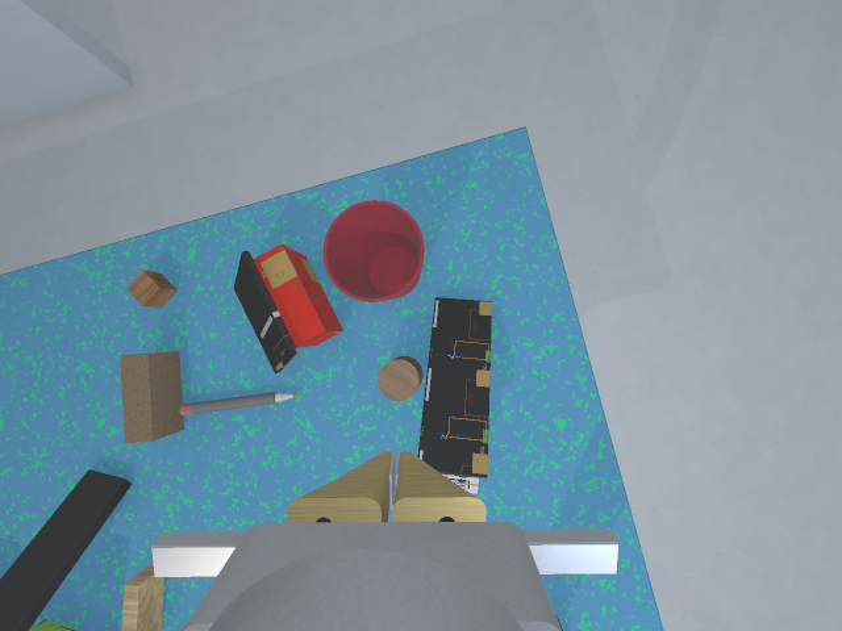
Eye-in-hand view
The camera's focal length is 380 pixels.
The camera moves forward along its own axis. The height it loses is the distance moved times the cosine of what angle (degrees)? roughly 5°
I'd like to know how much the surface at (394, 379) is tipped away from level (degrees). roughly 0°
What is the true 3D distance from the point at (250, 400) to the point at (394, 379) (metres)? roughly 0.18 m
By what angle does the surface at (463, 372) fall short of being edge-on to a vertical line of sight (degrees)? roughly 64°
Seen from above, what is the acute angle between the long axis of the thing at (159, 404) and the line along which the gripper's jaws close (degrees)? roughly 85°
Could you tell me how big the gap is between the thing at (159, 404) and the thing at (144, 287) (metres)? roughly 0.05 m
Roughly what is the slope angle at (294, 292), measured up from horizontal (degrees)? roughly 0°
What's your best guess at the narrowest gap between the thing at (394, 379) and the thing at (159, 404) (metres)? roughly 0.25 m
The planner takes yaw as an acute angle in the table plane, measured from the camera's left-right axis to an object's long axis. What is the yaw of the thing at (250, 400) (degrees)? roughly 8°
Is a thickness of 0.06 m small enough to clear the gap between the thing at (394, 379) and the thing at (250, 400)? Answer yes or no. yes
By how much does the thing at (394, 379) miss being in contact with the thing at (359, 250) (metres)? roughly 0.06 m
